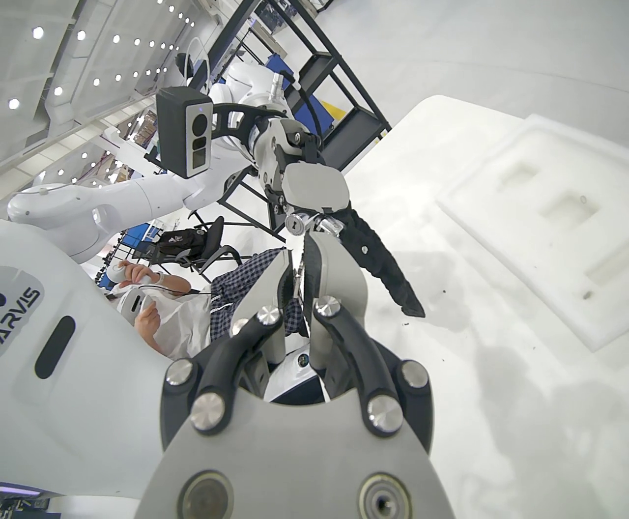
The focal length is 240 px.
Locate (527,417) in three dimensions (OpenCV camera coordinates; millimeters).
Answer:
(261, 207, 245)

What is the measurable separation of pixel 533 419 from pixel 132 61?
7567 mm

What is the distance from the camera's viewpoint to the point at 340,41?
3.570 metres

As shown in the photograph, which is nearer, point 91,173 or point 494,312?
point 494,312

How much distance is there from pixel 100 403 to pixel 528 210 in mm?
609

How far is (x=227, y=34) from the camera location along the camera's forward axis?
785 mm

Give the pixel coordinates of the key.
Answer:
[297,275]

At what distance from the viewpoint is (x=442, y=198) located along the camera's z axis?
41.7 centimetres

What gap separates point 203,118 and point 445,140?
1.693ft

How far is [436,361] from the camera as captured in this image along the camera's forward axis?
0.344 m

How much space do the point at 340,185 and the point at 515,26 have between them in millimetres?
2109

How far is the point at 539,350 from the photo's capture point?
0.873ft

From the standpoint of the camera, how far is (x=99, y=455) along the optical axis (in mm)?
229

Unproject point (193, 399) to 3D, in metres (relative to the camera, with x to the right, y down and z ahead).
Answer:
(-0.031, 0.042, 0.061)

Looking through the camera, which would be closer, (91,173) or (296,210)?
(296,210)

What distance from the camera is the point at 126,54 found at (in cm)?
467.5

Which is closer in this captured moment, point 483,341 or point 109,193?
point 483,341

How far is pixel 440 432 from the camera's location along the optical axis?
298mm
